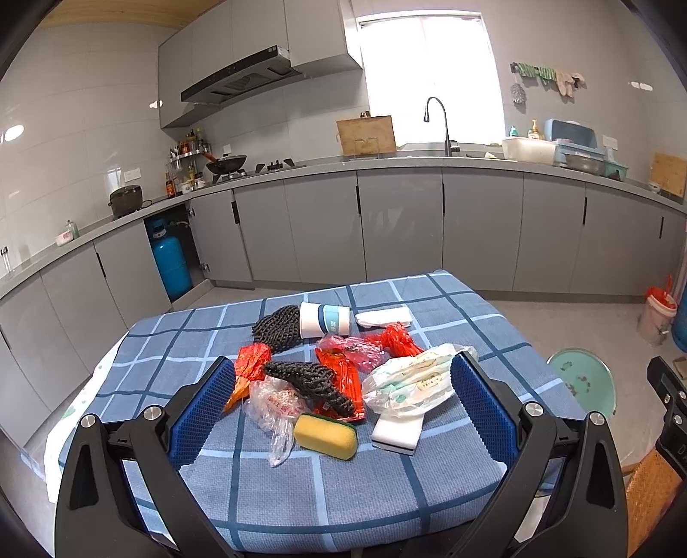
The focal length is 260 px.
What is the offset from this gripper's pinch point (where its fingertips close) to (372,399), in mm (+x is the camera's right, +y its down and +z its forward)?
(38, 109, 168)

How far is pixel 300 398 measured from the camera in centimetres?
31.6

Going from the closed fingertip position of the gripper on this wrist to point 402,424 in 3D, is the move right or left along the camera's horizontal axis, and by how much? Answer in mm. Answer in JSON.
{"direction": "right", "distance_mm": 74}

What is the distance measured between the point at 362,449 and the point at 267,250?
1545mm

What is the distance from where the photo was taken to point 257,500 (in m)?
0.218

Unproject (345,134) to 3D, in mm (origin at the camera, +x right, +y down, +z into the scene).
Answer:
(34, -959, 1548)

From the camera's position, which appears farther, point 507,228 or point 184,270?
point 184,270

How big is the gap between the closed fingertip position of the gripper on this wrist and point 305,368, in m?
0.197

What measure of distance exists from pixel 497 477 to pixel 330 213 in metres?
1.388

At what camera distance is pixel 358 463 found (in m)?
0.263

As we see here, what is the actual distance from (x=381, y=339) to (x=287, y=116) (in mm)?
1989

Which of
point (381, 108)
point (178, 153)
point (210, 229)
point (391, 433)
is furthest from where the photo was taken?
point (178, 153)

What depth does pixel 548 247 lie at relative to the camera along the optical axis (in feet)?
3.605

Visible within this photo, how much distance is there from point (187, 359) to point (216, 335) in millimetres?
91

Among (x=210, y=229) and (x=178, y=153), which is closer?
(x=210, y=229)

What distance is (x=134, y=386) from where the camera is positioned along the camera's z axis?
38.3 centimetres

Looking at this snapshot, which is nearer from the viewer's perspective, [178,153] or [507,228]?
[507,228]

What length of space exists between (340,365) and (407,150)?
1670 mm

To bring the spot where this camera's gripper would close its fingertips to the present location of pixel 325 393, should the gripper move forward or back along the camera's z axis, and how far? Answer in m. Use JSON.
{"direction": "forward", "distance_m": 0.168}

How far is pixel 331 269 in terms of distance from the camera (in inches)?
62.91

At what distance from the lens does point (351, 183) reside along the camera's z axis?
1315mm

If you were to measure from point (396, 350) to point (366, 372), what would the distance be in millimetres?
60

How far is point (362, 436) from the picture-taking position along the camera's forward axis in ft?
0.981

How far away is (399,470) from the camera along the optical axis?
0.805 ft

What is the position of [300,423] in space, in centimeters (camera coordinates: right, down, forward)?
(-4.6, 16.3, 27.2)

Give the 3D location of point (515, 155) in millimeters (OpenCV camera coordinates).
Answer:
(906, -656, 1039)

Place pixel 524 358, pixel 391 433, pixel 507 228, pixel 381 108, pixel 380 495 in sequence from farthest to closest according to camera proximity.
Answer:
pixel 381 108 → pixel 507 228 → pixel 524 358 → pixel 391 433 → pixel 380 495
